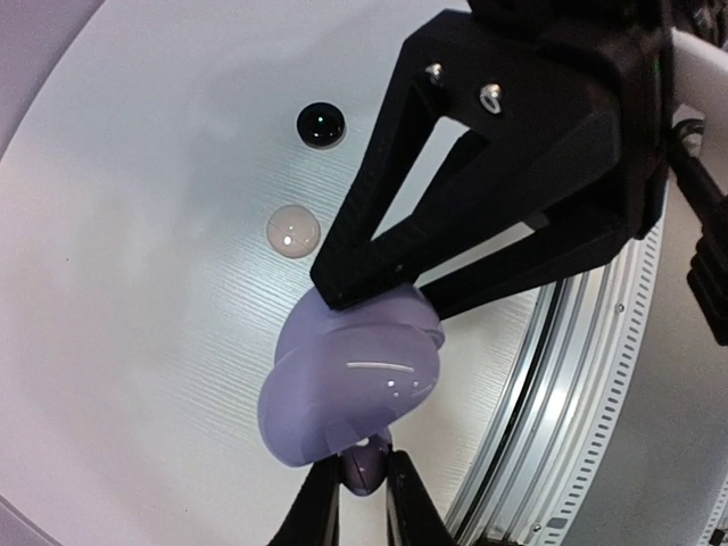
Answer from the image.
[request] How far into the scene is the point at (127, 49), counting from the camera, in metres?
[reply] ~0.390 m
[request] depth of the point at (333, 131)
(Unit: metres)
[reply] ~0.379 m
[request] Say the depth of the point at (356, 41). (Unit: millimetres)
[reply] ~410 mm
